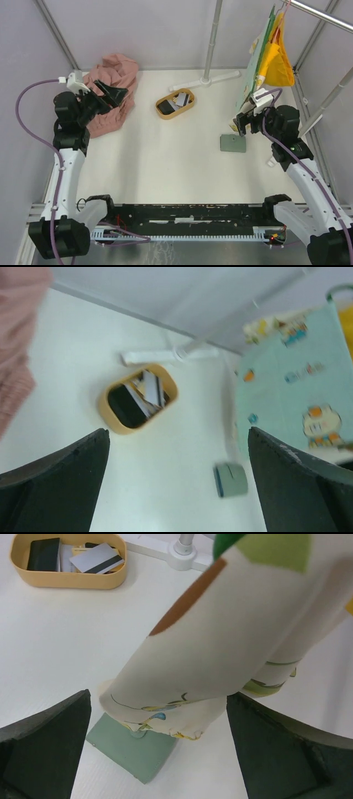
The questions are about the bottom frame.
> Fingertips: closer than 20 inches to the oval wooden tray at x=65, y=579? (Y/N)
Y
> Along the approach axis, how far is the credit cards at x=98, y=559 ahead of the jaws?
The remaining forward travel before the fingers are even with the credit cards at x=98, y=559 is 34.2 centimetres.
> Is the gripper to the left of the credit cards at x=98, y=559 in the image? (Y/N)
N
